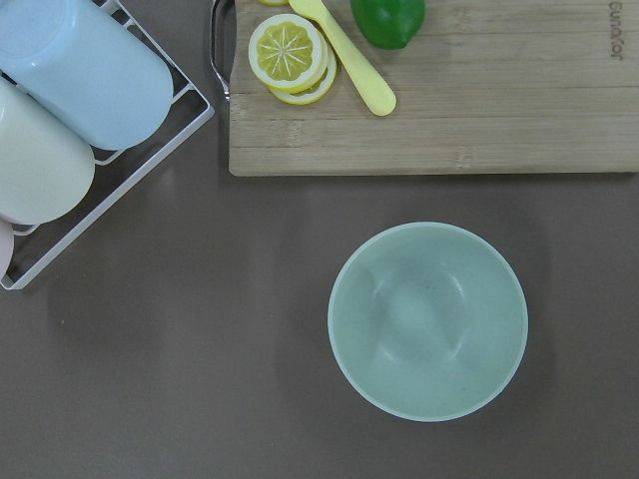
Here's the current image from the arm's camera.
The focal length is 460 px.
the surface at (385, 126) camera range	374 millimetres
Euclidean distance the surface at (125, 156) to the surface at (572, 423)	424 millimetres
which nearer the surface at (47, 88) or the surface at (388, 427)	The surface at (47, 88)
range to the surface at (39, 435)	388 millimetres
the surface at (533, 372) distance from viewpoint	366 millimetres
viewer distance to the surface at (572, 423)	362 millimetres
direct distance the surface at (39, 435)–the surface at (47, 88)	295 millimetres
